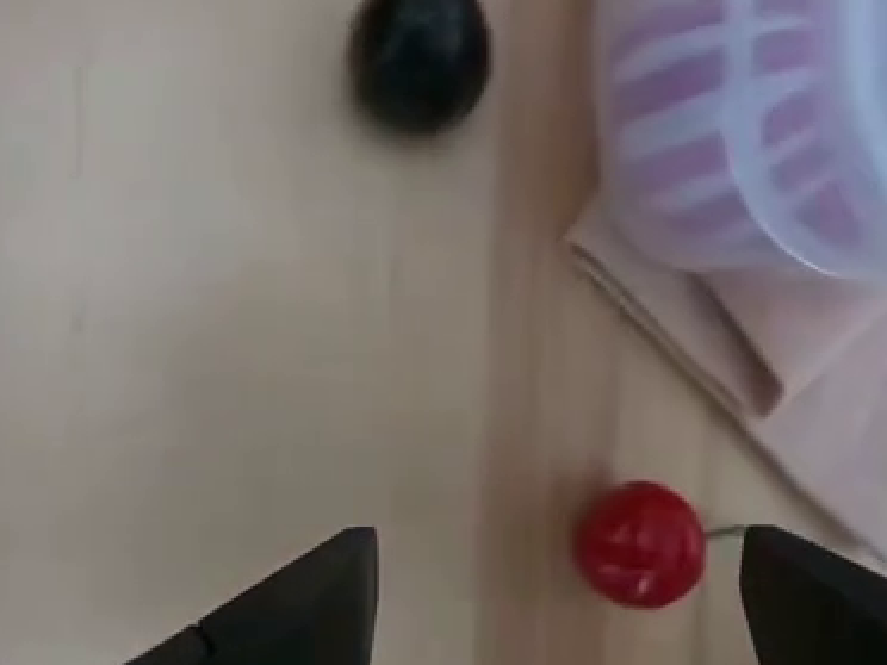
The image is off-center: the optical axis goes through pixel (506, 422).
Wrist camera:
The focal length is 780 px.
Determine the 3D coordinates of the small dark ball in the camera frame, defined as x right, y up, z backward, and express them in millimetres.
(-12, 56, -115)

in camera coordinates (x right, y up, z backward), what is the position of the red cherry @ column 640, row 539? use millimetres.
(24, -19, -136)

